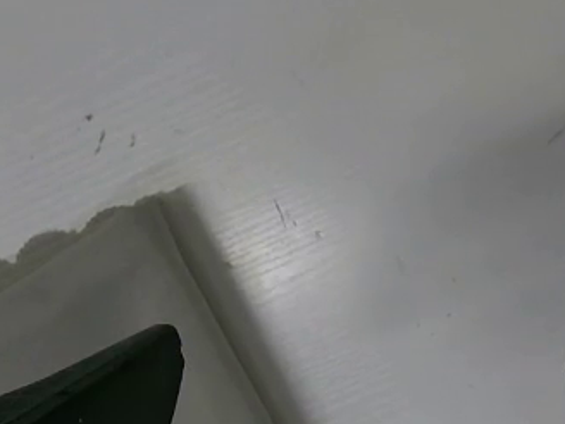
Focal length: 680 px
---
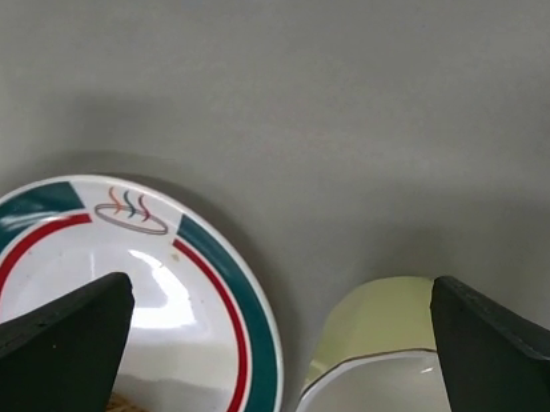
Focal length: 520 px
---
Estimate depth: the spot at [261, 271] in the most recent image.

27.7 cm

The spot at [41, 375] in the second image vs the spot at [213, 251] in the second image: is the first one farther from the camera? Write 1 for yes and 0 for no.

0

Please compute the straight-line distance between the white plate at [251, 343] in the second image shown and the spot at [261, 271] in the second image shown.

3.8 cm

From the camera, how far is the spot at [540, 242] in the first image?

27.4 cm

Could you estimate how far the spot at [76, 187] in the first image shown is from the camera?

31.8 cm

